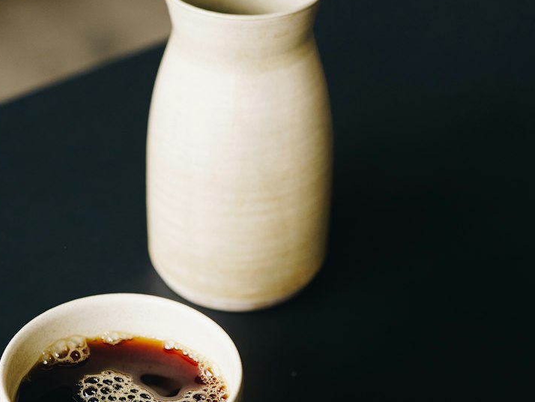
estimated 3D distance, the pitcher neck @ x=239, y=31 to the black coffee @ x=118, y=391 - 0.15 m
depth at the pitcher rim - 0.66 m
